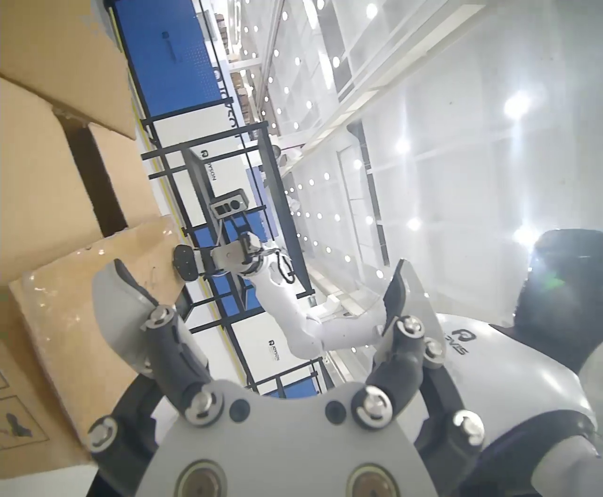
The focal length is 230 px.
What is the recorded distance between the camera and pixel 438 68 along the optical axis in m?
3.305

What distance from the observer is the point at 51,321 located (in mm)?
180

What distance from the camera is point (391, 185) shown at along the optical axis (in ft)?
16.037

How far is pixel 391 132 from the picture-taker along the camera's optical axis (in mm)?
4466

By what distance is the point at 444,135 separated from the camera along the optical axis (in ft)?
11.645

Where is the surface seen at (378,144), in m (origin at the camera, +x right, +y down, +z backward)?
(1.970, -2.353, -4.842)

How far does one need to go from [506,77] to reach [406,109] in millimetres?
1596

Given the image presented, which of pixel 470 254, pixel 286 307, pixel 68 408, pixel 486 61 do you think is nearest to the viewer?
pixel 68 408

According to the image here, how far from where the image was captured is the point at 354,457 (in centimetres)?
5.3

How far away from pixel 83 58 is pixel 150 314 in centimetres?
46.3

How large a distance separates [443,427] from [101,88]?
0.583 meters

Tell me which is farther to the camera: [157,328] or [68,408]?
[68,408]

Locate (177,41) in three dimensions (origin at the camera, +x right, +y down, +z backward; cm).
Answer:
(-133.3, -254.9, -254.2)

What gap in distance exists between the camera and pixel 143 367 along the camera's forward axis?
91 millimetres

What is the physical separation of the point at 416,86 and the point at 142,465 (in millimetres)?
5195

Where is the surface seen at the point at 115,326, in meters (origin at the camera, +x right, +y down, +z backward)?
(-0.075, 0.032, -0.094)

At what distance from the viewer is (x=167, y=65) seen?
260.1 centimetres

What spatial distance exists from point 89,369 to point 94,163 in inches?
12.99

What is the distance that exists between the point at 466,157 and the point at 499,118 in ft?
2.175

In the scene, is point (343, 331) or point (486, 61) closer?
point (343, 331)

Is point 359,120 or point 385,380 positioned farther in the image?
point 359,120

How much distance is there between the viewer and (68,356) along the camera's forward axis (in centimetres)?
18.6

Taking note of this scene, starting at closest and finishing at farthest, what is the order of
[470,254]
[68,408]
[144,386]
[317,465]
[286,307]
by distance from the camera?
[317,465] < [144,386] < [68,408] < [286,307] < [470,254]
